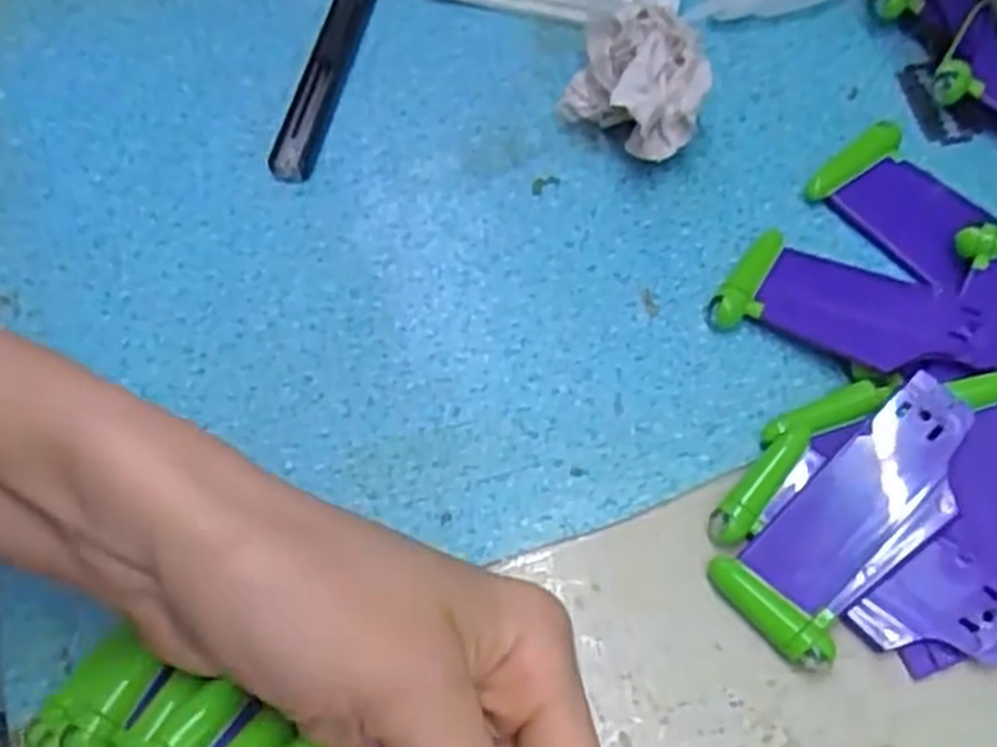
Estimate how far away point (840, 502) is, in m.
0.288
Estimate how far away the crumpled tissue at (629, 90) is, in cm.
35.5
